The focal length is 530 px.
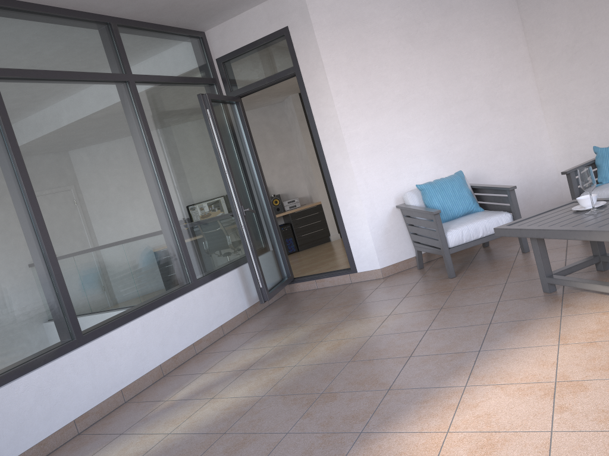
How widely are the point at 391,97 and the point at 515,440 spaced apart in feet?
12.5

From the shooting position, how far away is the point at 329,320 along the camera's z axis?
429cm

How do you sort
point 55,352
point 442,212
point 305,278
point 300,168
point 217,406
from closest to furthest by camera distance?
point 217,406, point 55,352, point 442,212, point 305,278, point 300,168

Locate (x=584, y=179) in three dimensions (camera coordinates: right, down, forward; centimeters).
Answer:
(170, -30, 321)

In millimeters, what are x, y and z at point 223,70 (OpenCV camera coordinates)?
(-845, -1637, 5488)

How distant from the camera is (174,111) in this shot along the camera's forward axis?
16.0 ft

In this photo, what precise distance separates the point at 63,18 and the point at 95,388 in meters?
2.75

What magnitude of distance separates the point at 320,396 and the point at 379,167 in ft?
9.20

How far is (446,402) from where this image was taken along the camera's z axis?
2430mm

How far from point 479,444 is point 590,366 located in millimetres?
737

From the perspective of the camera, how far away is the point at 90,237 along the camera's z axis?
12.5ft

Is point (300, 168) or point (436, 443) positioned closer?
point (436, 443)

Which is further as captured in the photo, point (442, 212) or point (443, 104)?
point (443, 104)

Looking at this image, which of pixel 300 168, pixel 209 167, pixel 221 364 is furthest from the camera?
pixel 300 168

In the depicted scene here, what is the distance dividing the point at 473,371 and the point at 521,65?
13.4 feet

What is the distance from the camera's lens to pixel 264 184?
5524 millimetres

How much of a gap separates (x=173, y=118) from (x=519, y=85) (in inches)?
142

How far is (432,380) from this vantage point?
2697 millimetres

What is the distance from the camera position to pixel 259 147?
9.73 meters

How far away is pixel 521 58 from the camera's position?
5591 mm

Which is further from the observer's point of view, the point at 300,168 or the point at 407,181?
the point at 300,168

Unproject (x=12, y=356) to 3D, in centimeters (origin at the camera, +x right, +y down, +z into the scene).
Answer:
(-176, 77, 317)

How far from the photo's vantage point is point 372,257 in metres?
5.18
